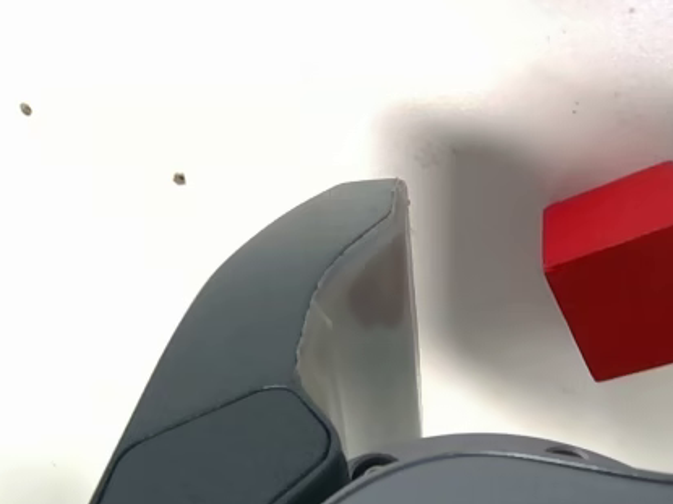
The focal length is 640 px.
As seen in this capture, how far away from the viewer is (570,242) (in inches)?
6.42

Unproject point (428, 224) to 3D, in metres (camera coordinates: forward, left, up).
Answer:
(0.204, -0.030, 0.009)

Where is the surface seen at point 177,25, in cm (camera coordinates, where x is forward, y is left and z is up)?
(19.7, 4.8, 6.9)

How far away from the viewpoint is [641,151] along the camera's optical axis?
0.174 meters

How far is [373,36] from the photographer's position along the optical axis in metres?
0.182

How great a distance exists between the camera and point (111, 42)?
207mm

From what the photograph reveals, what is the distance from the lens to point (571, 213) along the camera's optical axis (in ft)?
0.581

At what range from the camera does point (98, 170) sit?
0.231 meters

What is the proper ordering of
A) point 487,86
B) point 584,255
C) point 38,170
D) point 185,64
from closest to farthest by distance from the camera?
point 584,255
point 487,86
point 185,64
point 38,170

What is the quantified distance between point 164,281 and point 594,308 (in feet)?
0.517

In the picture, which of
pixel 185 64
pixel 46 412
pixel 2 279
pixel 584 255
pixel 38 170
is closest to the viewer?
pixel 584 255

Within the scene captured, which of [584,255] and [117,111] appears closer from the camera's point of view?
[584,255]

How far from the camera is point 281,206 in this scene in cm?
21.7

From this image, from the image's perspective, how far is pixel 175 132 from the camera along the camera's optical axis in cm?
21.5

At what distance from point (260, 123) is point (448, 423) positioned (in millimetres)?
132

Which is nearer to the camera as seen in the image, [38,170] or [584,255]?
[584,255]

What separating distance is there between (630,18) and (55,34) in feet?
0.575

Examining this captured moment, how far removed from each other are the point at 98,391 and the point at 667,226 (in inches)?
9.48

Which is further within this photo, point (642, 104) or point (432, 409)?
point (432, 409)

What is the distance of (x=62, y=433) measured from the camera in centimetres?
30.8

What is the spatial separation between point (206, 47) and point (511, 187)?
10.3cm

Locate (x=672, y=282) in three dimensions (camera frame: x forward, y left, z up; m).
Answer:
(0.150, -0.084, -0.008)

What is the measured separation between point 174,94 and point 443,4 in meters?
0.091
